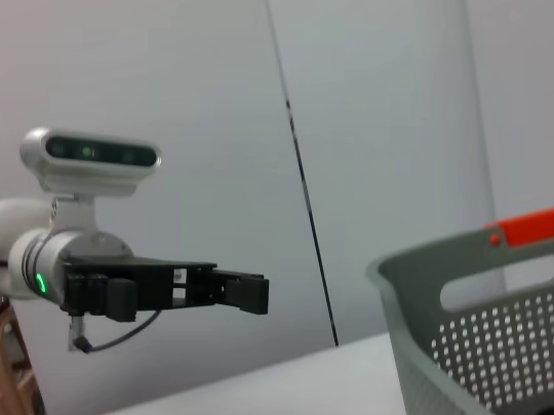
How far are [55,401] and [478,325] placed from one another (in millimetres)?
539

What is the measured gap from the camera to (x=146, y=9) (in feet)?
2.40

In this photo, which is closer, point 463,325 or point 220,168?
point 463,325

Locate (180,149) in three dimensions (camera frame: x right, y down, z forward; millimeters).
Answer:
(-119, -72, 765)

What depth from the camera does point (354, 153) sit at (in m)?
0.80

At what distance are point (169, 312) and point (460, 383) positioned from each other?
15.73 inches

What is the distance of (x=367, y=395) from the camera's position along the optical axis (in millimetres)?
663

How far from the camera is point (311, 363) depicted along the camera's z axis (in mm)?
766

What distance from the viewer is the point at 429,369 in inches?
14.93

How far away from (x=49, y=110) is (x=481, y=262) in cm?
50.8

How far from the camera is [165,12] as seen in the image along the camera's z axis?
0.74 metres

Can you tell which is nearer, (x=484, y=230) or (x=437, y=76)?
(x=484, y=230)

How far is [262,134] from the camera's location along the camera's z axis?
2.559 feet

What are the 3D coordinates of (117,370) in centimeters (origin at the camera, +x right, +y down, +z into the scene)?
(-20.3, 20.8, 79.7)

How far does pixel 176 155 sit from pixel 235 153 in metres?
0.07

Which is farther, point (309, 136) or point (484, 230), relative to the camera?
point (309, 136)

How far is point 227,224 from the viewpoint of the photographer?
79.5 centimetres

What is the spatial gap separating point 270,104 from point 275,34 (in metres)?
0.08

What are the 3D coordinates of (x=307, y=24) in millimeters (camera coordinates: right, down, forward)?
(37, -226, 768)

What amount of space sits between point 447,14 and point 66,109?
484mm

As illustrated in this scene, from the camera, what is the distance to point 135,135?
0.75 metres
